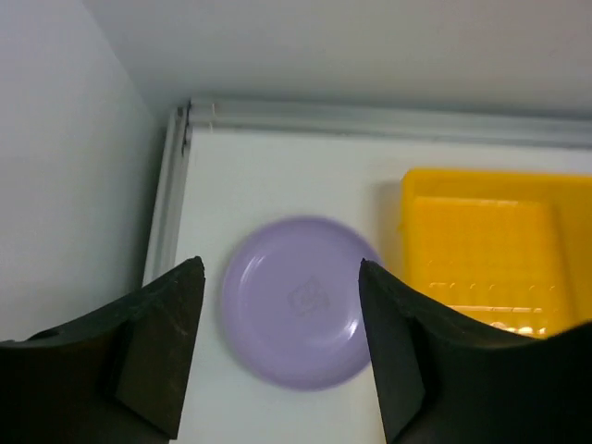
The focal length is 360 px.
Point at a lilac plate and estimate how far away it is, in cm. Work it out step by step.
Location: (292, 321)
Opposite edges: (290, 386), (305, 217)
Apparent span = sqrt((305 - 290)**2 + (386 - 217)**2) = 170 px
True span ~ 20.3 cm
Depth = focal length * true span / apparent span = 360 * 20.3 / 170 = 43.0 cm
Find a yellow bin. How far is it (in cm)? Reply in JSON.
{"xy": [498, 242], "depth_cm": 46.7}
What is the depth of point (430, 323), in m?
0.080
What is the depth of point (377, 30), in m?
0.412
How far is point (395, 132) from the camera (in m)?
0.514
